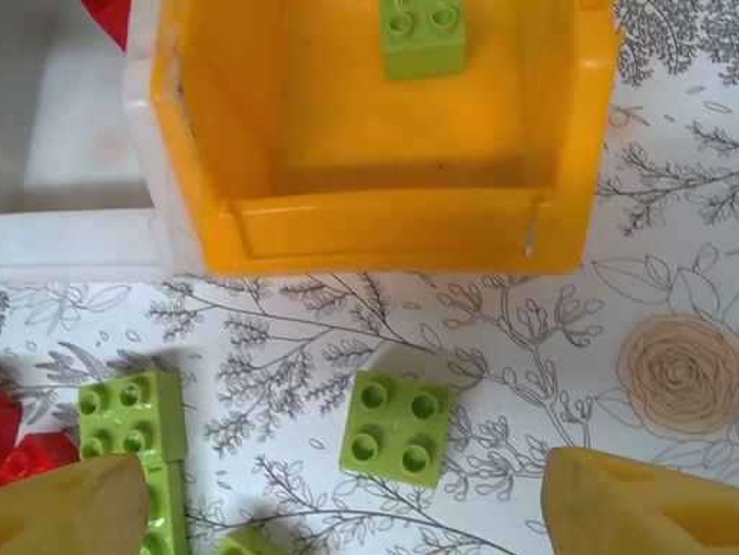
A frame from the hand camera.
estimated 3D distance, the point at (367,420) to the point at (400,468) (centimeters) = 1.7
the point at (400,468) distance to camera (centimeters) = 17.2
sensor-to-point at (331,243) distance (centimeters) = 17.7
the point at (517,479) depth (from camera) (centimeters) = 18.8
measured depth of the point at (367,420) (centimeters) = 17.9
depth to the point at (461,220) (centimeters) = 16.9
camera range to the point at (116,449) (centimeters) = 19.2
